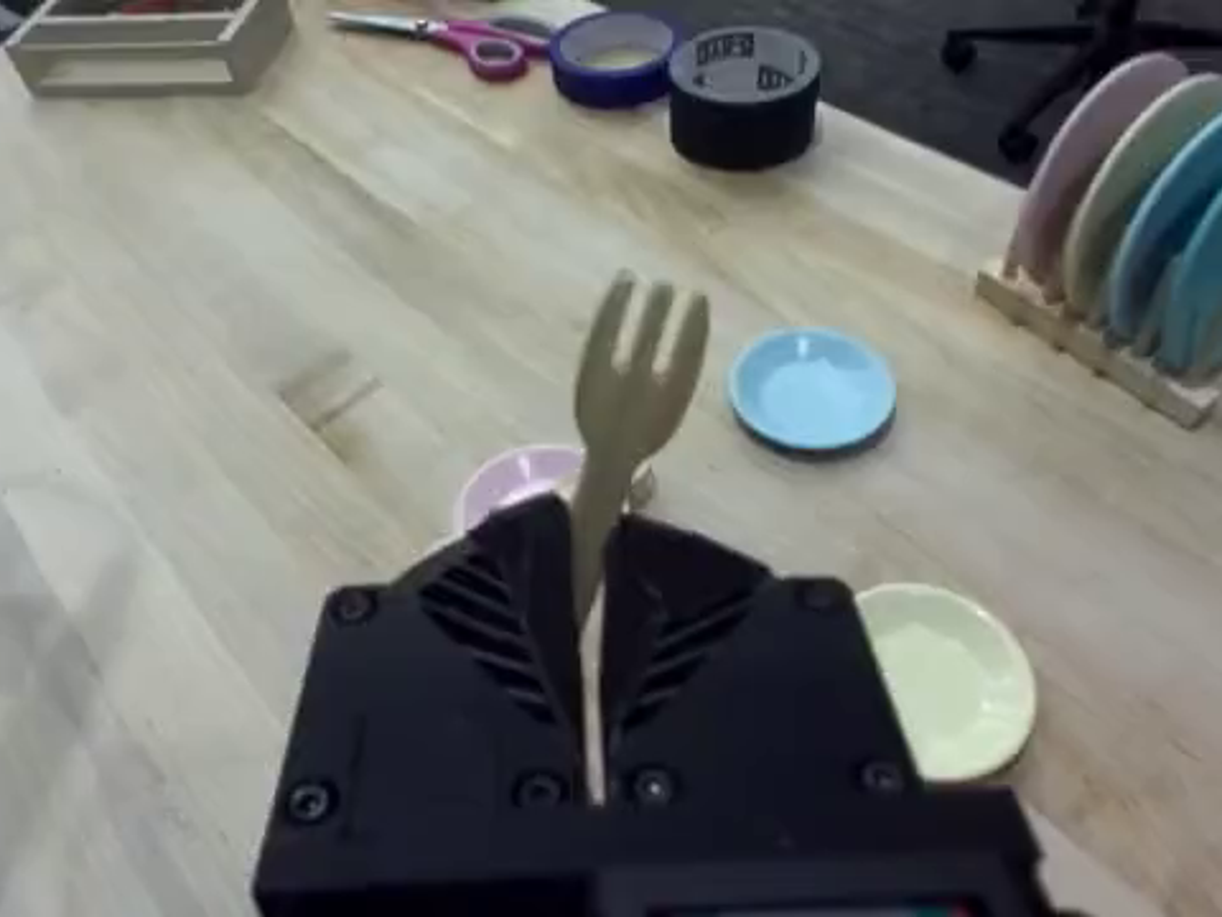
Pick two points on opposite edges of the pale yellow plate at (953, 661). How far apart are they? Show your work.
Actual size ≈ 7.3 cm
Edge pixels: (925, 588), (994, 771)
Apparent size = √((994 - 925)² + (771 - 588)²) = 196 px
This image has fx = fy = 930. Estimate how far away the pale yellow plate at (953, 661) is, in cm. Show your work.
Depth = focal length × actual size / apparent size = 930 × 7.3 / 196 = 34.6 cm
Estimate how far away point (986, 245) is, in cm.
52.2
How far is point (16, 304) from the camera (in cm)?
56.5
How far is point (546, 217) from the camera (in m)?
0.576
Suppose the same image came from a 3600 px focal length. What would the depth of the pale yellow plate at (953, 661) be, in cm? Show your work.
Depth = focal length × actual size / apparent size = 3600 × 7.3 / 196 = 134.1 cm
